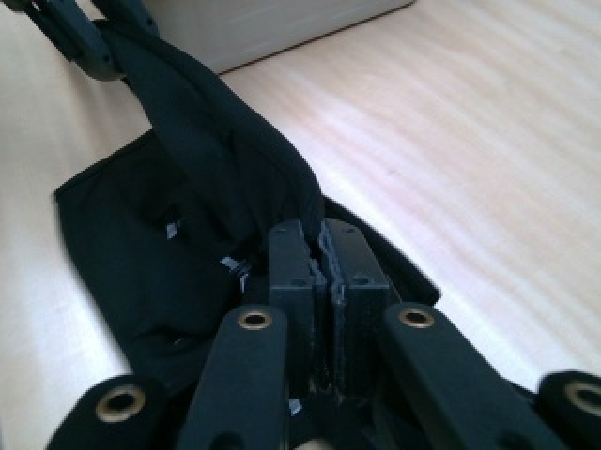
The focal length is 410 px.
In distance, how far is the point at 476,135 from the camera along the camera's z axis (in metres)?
0.267

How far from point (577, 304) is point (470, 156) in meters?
0.101

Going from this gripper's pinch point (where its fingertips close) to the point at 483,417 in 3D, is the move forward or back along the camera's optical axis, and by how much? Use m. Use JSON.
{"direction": "back", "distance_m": 0.061}

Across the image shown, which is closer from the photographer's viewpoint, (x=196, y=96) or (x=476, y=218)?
(x=196, y=96)

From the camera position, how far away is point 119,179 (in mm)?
227

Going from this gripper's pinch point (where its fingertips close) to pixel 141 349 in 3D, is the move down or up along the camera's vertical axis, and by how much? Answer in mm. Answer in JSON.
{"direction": "down", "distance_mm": 51}

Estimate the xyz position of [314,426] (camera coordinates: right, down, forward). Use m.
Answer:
(0.006, 0.082, 0.166)

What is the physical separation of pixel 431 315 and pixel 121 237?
0.591 feet

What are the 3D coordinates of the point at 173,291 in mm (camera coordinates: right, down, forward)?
(-61, 32, 192)

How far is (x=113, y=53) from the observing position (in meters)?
0.175

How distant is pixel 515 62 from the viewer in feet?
1.015

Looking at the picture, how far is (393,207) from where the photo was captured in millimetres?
236

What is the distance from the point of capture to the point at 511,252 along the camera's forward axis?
0.220 m

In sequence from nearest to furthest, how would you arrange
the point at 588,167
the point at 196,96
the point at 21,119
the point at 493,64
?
the point at 196,96 < the point at 588,167 < the point at 21,119 < the point at 493,64

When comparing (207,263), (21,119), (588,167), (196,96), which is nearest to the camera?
(196,96)

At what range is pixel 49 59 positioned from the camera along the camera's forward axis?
31.2 centimetres

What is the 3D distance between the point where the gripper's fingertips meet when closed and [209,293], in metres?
0.094

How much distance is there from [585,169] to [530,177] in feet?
0.111

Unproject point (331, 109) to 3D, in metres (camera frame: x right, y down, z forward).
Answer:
(0.021, -0.079, 0.280)

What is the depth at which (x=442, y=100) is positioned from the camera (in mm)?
286

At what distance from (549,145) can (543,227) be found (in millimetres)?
66

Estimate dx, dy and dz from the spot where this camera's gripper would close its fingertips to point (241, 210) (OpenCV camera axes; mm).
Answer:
(-29, -13, 73)

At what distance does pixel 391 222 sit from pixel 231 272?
9.4 cm

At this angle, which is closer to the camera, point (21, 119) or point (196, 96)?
point (196, 96)

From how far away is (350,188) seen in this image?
0.243 meters

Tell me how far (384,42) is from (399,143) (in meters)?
0.110

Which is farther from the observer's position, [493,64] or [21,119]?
[493,64]
